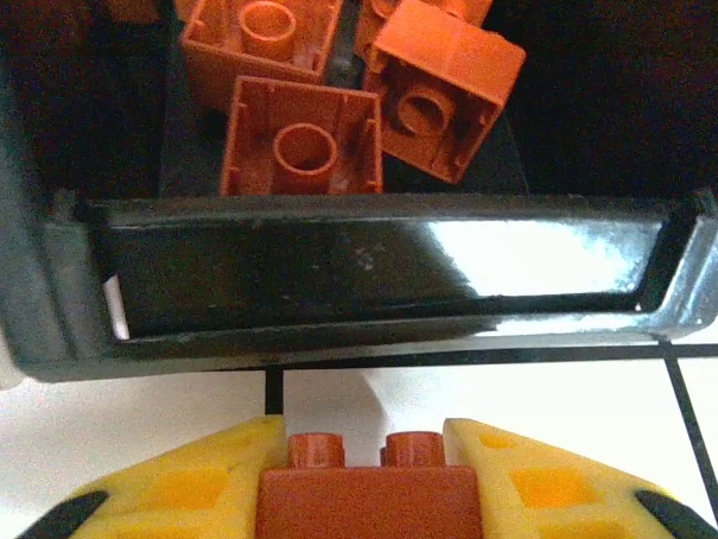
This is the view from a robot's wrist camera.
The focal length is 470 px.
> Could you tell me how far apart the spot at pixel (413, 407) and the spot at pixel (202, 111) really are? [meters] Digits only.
0.090
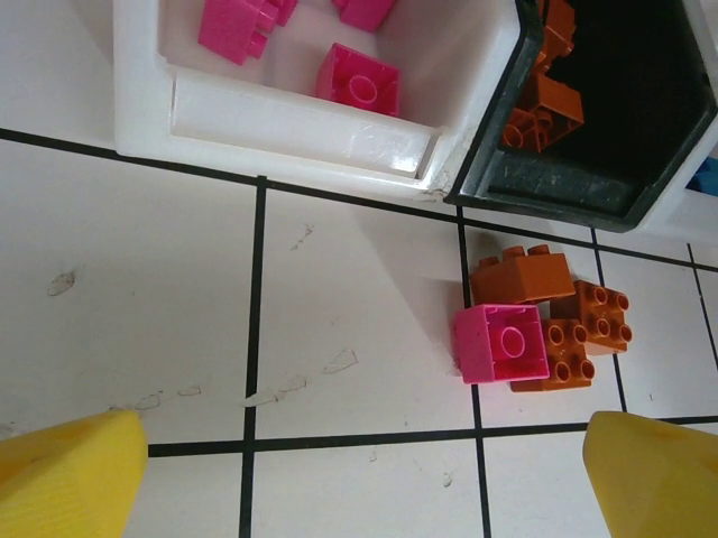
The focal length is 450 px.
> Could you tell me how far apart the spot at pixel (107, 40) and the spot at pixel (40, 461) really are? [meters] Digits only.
0.159
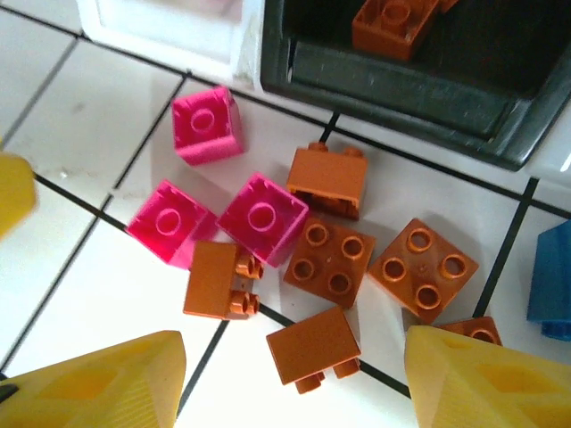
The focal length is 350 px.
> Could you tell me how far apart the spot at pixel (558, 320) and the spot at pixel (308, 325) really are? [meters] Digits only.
0.089
